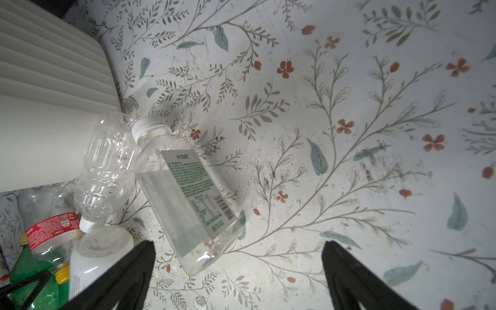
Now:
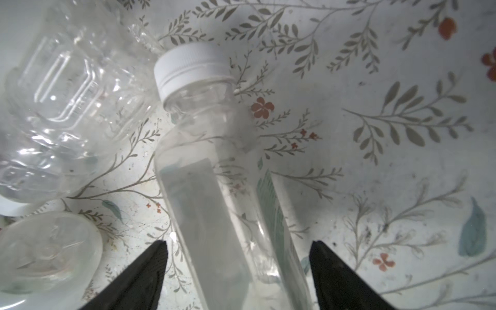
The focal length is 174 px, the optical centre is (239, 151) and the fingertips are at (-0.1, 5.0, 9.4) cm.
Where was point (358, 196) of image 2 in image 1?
[253, 162]
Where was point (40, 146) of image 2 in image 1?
[96, 182]
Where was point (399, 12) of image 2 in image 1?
[236, 67]
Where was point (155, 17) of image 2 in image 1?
[142, 111]
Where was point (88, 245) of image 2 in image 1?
[124, 239]
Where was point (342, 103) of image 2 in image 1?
[228, 116]
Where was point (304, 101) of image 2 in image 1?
[212, 122]
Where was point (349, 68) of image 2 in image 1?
[225, 99]
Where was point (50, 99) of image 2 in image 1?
[98, 158]
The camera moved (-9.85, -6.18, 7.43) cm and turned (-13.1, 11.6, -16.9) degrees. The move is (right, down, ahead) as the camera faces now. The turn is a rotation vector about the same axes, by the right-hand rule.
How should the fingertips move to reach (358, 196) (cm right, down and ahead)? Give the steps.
Match in image 1: (253, 162)
Lens distortion: small
Corrected for the turn = (253, 162) rotated by (13.1, -11.6, 16.9) degrees = (220, 121)
Shift in x = 220 - 358 = -138 px
Pixels from centre = 220 - 239 = -19 px
Depth = (focal length * move right - pixels from centre * move ahead) / shift = (174 * (-9.85) - (-19) * 7.43) / (-138) = (-1713.9 - (-141.17)) / (-138) = -1572.73 / (-138) = 11.4 cm
Right of the camera = (x - centre x) * depth / focal length = (358 - 239) * 11.4 / 174 = 7.8 cm
Down from the camera = (y - centre y) * depth / focal length = (196 - 151) * 11.4 / 174 = 2.9 cm
From the fingertips = (right, down, depth) - fingertips = (7.8, 2.9, 11.4) - (-0.1, 5.0, 9.4) = (7.9, -2.1, 2.0) cm
Between the fingers? no
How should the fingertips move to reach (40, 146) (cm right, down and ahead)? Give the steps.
Match in image 1: (96, 182)
Lens distortion: small, but non-square pixels can throw off triangulation
Estimated depth: about 9.8 cm
Right of the camera = (x - centre x) * depth / focal length = (40 - 239) * 9.8 / 174 = -11.2 cm
Down from the camera = (y - centre y) * depth / focal length = (146 - 151) * 9.8 / 174 = -0.3 cm
From the fingertips = (right, down, depth) - fingertips = (-11.2, -0.3, 9.8) - (-0.1, 5.0, 9.4) = (-11.1, -5.3, 0.4) cm
Between the fingers? no
